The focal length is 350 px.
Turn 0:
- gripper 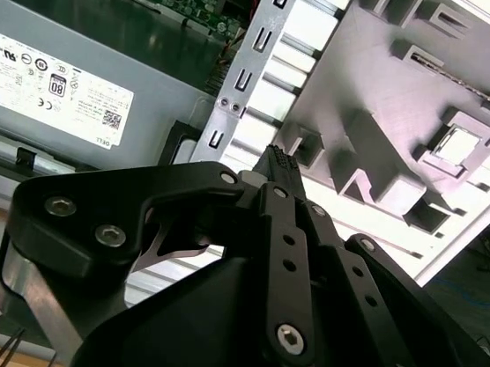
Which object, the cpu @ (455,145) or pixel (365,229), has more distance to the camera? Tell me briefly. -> Farther: pixel (365,229)
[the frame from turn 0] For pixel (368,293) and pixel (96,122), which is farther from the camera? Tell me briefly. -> Pixel (96,122) is more distant.
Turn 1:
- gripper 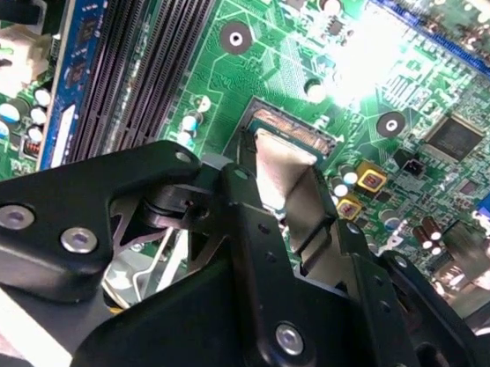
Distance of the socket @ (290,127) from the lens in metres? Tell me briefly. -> 0.150 meters or so.
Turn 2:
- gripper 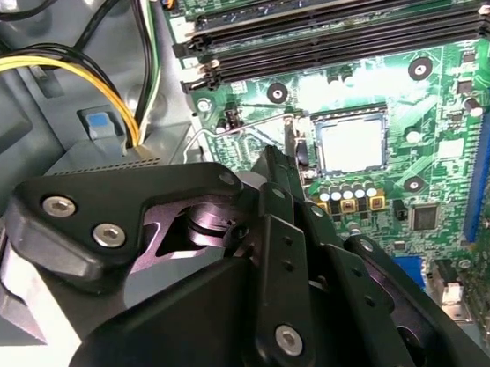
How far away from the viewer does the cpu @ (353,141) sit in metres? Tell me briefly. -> It's 0.202 meters away.
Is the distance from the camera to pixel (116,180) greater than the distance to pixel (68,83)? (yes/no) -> no
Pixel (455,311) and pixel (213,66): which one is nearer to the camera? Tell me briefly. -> pixel (213,66)
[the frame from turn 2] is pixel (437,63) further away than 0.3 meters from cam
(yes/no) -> no
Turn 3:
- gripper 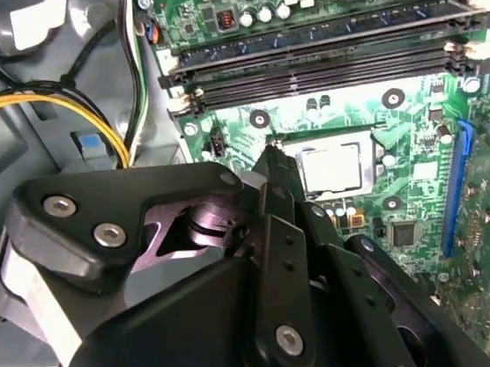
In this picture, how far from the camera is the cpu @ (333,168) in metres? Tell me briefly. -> 0.215 meters or so.
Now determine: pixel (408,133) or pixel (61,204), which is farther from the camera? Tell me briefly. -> Pixel (408,133) sits farther back.
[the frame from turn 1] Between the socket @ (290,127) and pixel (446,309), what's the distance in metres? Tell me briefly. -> Somewhere around 0.088 meters.
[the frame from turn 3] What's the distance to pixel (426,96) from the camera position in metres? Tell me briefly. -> Depth: 0.188 meters.
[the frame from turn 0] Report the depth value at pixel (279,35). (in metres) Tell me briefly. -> 0.171 meters.
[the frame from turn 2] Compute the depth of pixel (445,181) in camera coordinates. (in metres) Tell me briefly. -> The camera is 0.218 meters from pixel (445,181).
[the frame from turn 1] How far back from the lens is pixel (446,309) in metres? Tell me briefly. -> I'd say 0.105 meters.
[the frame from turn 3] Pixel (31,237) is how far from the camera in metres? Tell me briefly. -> Roughly 0.069 meters from the viewpoint.
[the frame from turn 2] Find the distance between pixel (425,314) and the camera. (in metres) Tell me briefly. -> 0.094 meters from the camera.
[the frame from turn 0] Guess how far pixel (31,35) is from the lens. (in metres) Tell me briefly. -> Estimated at 0.190 meters.
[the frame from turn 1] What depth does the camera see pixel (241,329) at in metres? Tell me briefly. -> Maybe 0.067 meters.
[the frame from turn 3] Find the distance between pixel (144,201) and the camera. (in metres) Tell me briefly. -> Roughly 0.087 meters.
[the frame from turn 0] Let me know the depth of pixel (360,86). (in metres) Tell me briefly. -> Close to 0.345 meters.
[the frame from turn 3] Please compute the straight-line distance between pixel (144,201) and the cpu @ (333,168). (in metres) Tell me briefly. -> They're about 0.152 meters apart.
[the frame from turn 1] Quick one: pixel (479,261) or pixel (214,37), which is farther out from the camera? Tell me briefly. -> The farther one is pixel (479,261).
